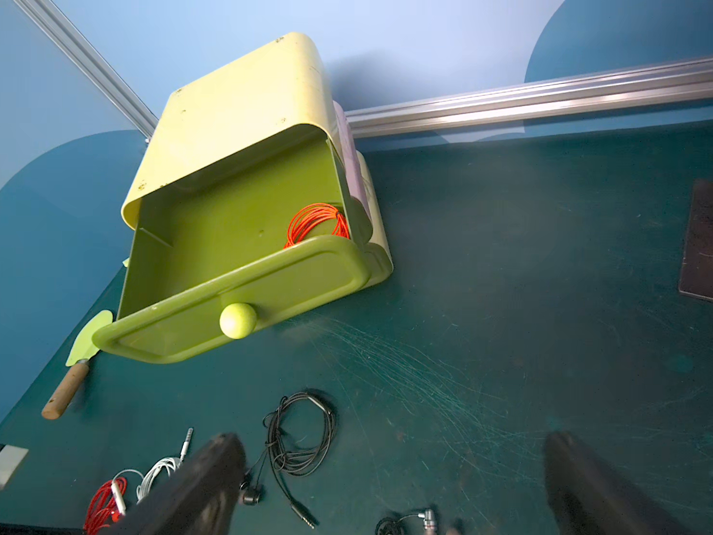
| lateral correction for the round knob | Left |
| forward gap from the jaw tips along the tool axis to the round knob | 13cm |
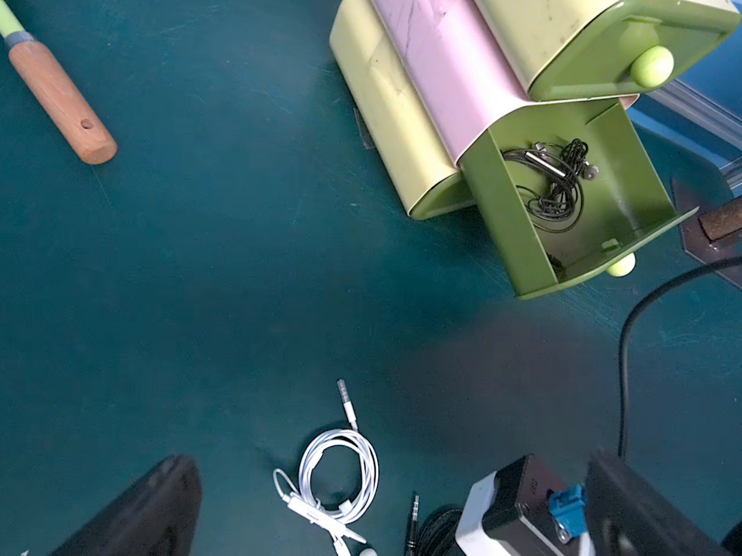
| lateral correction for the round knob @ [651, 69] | Right |
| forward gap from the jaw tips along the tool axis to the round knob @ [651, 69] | 20cm |
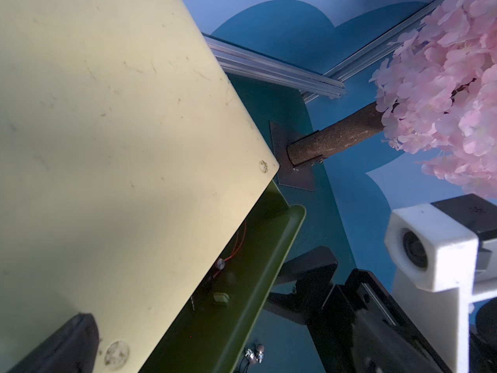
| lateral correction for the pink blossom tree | Right |
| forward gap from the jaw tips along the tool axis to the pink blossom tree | 25cm |
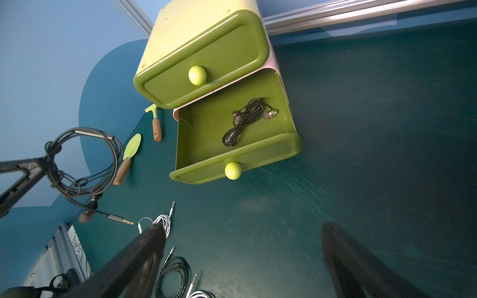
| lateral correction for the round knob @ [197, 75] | Left |
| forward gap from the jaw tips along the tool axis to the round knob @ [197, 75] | 17cm |
